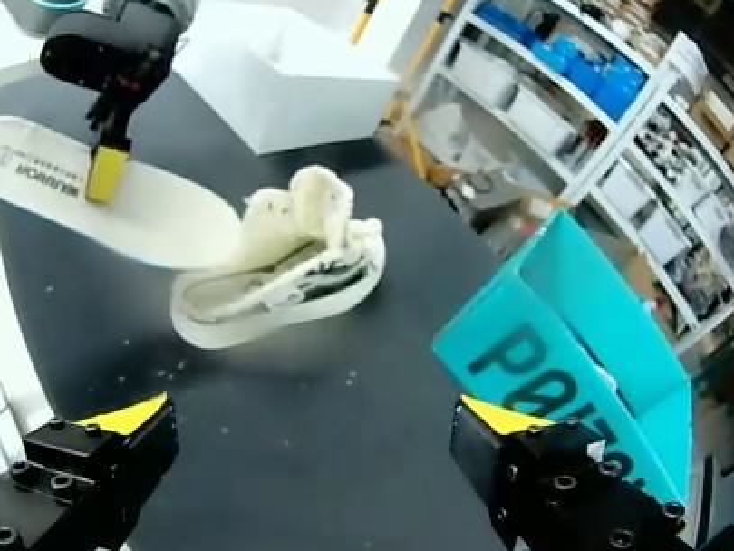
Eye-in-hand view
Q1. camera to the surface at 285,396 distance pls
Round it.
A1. 34 cm

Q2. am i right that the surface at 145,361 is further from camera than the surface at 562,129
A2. no

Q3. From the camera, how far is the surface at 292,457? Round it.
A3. 31 cm

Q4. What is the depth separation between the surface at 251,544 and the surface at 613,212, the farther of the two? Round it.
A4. 162 cm

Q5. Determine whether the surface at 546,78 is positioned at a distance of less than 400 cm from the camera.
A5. yes

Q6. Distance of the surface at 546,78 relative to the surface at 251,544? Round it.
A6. 262 cm

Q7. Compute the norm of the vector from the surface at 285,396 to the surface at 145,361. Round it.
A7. 13 cm

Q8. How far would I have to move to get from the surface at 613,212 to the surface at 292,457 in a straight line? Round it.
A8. 222 cm

